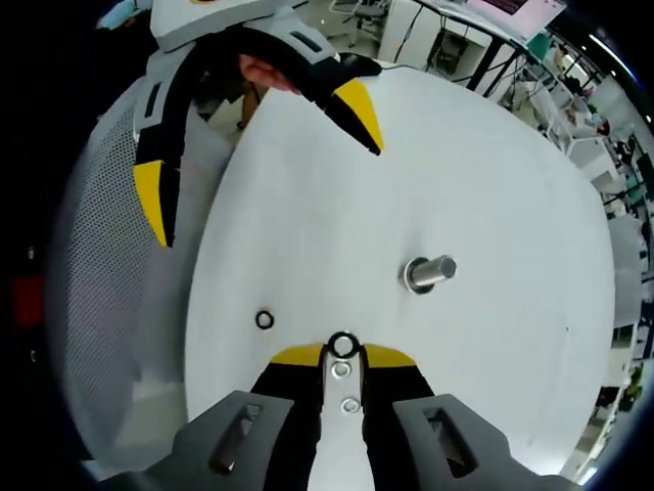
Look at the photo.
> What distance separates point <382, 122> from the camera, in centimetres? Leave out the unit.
25.5
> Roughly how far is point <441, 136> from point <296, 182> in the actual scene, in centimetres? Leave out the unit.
22.0
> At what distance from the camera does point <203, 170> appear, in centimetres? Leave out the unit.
20.7
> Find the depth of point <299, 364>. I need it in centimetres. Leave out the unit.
7.9
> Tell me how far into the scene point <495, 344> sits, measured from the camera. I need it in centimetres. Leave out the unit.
19.3
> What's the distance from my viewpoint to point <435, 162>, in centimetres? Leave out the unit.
24.4
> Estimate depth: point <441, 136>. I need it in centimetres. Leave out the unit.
25.8
